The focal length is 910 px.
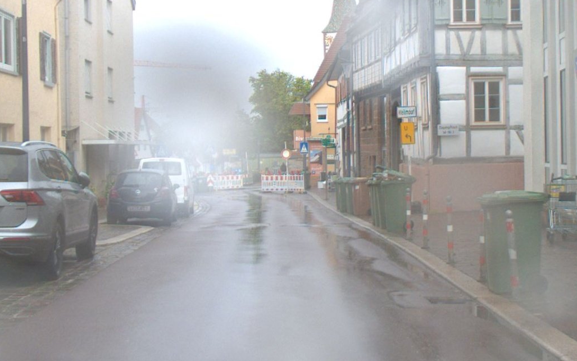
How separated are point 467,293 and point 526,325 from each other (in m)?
1.07

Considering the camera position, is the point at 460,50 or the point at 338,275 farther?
the point at 460,50

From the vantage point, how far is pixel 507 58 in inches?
1020

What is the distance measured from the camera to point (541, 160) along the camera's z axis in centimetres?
2038

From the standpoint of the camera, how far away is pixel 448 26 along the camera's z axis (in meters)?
25.9

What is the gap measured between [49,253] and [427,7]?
58.0 ft

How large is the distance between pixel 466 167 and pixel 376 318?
17992 millimetres

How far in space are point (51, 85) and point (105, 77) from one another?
28.6ft

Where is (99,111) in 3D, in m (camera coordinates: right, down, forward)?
(-7.76, -2.73, 37.29)

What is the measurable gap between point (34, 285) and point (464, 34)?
18.0 meters

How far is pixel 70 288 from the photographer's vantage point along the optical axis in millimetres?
10496

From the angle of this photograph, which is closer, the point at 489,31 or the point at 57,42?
the point at 489,31

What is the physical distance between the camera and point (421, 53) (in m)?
26.2

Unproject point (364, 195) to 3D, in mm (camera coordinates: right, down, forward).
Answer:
(2265, 416, 27027)

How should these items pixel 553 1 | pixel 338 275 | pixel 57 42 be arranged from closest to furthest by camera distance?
pixel 338 275
pixel 553 1
pixel 57 42

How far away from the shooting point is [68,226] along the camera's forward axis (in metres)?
11.4

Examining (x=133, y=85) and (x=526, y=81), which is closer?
(x=526, y=81)

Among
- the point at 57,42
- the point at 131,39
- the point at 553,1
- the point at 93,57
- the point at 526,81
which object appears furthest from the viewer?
the point at 131,39

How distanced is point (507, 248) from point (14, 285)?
18.6 ft

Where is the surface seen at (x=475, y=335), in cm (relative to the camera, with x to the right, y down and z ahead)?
(191, 150, 927)

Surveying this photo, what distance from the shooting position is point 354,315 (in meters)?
8.81

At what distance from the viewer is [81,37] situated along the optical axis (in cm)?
3391

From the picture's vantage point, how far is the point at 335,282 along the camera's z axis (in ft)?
36.9
